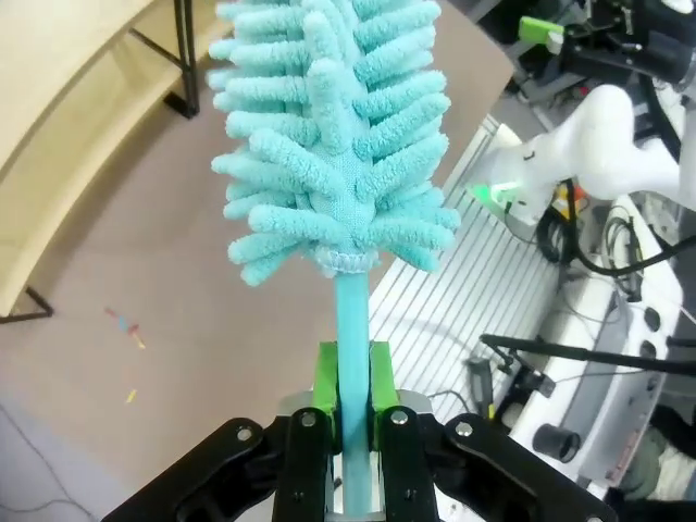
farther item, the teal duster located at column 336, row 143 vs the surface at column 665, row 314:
The surface at column 665, row 314
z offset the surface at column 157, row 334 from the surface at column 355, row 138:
46.7 cm
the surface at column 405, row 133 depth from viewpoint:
10.3 cm
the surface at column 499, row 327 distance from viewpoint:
94.4 cm
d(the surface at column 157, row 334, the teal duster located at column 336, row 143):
57.7 cm
